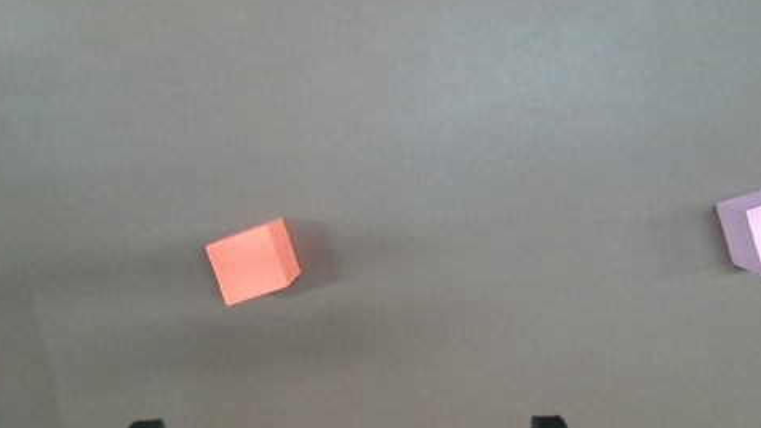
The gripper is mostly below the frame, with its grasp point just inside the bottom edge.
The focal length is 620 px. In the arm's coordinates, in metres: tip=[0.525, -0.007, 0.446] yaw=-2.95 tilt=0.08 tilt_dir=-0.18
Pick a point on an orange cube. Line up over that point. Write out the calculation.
Orange cube: pixel (254, 262)
Spot straight below the gripper: (412, 221)
Error right in the image ≈ -0.141 m
Error up in the image ≈ -0.029 m
Image right, in the arm's axes = (cos(yaw), sin(yaw)) = (cos(-2.95), sin(-2.95)) = (-0.982, -0.190)
Image up, in the arm's axes = (-sin(yaw), cos(yaw)) = (0.190, -0.982)
Move = error right × image right + error up × image up = -0.141 × (-0.982, -0.190) + (-0.029) × (0.190, -0.982) = (0.133, 0.055) m
Goal = tip + move = (0.525, -0.007) + (0.133, 0.055) = (0.658, 0.048) m
Length of the move = √(0.133² + 0.055²) = 0.144 m
Lined up to begin with (within 0.02 m)? 0.144 ≥ 0.02, so no
